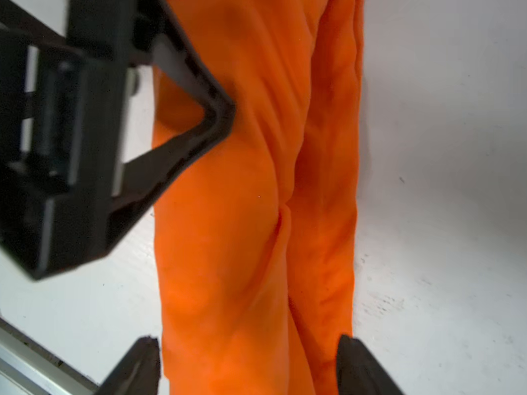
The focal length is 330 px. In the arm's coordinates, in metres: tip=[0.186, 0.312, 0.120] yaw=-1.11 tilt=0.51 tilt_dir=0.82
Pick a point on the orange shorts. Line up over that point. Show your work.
Orange shorts: at (243, 231)
Spot straight below the gripper: (259, 304)
Error right in the picture ≈ -0.006 m
Error up in the picture ≈ 0.028 m
Picture right, in the arm's axes = (cos(yaw), sin(yaw)) = (cos(-1.11), sin(-1.11)) = (0.445, -0.896)
Picture up, in the arm's axes = (-sin(yaw), cos(yaw)) = (0.896, 0.445)
Move = error right × picture right + error up × picture up = -0.006 × (0.445, -0.896) + 0.028 × (0.896, 0.445) = (0.022, 0.018) m
Goal = tip + move = (0.186, 0.312) + (0.022, 0.018) = (0.208, 0.330) m
Length of the move = √(0.022² + 0.018²) = 0.028 m
Lined up before moving (within 0.02 m)? 0.028 ≥ 0.02, so no
